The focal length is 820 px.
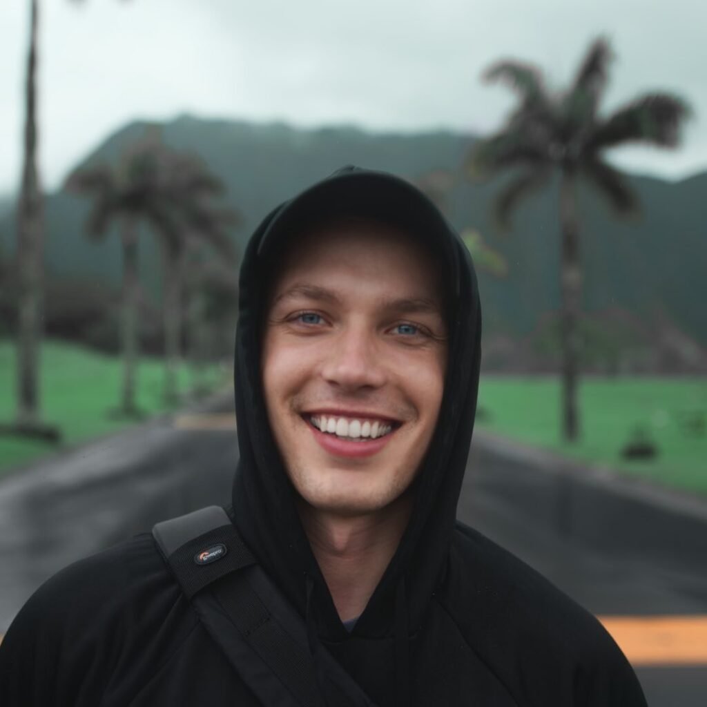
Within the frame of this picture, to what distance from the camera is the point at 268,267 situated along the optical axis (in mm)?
1515

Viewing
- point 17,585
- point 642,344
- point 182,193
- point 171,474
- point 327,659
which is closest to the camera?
point 327,659

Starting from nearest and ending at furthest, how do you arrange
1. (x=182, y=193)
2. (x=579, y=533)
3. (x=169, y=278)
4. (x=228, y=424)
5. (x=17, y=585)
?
1. (x=17, y=585)
2. (x=579, y=533)
3. (x=228, y=424)
4. (x=182, y=193)
5. (x=169, y=278)

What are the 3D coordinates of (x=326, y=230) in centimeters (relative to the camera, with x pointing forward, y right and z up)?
(147, -5, 22)

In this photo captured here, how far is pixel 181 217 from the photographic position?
30.8 m

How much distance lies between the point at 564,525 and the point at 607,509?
154 centimetres

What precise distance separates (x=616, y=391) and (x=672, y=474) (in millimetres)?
35750

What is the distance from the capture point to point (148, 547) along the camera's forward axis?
1.45 m

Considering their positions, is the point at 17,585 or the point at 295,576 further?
the point at 17,585

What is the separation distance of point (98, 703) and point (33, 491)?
10.9 meters

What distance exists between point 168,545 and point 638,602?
18.1 feet

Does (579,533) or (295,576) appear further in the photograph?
(579,533)

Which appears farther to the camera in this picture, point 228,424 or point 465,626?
point 228,424

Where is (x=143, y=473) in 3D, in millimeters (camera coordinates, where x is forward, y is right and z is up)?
(13156, -3364, -1928)

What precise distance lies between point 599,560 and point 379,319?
6794 millimetres

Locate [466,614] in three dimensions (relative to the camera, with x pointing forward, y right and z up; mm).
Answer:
(1439, 198, -456)

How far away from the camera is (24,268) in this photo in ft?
59.0

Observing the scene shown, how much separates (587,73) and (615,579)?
50.7 feet

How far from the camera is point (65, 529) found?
859cm

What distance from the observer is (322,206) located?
143 cm

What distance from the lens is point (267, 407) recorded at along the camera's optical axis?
4.83 ft

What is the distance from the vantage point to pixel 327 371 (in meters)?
1.40

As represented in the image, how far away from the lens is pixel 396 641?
1.36m
